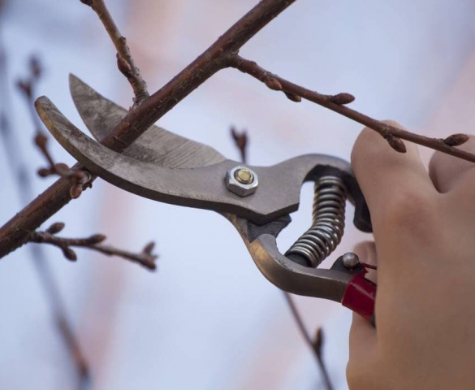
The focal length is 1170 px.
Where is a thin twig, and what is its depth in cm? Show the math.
Position in the image: (351, 114)
Edges: (229, 62), (472, 160)
Apparent size = sqrt((472 - 229)^2 + (160 - 62)^2) = 262 px
Real size: about 7.8 cm
Depth = focal length * real size / apparent size = 1170 * 7.8 / 262 = 34.8 cm
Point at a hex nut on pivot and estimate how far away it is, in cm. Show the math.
Position in the image: (241, 181)
Edges: (226, 175), (256, 186)
Apparent size = sqrt((256 - 226)^2 + (186 - 175)^2) = 32 px
Real size: about 1.1 cm
Depth = focal length * real size / apparent size = 1170 * 1.1 / 32 = 40.2 cm
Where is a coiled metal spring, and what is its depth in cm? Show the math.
Position in the image: (323, 222)
Edges: (310, 264), (338, 177)
Apparent size = sqrt((338 - 310)^2 + (264 - 177)^2) = 91 px
Real size: about 3.0 cm
Depth = focal length * real size / apparent size = 1170 * 3.0 / 91 = 38.6 cm
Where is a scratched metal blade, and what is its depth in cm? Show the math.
Position in the image: (148, 141)
Edges: (71, 93), (212, 164)
Apparent size = sqrt((212 - 71)^2 + (164 - 93)^2) = 158 px
Real size: about 5.4 cm
Depth = focal length * real size / apparent size = 1170 * 5.4 / 158 = 40.0 cm
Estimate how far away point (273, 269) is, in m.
0.360
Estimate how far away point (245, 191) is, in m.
0.382
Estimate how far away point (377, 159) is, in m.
0.367
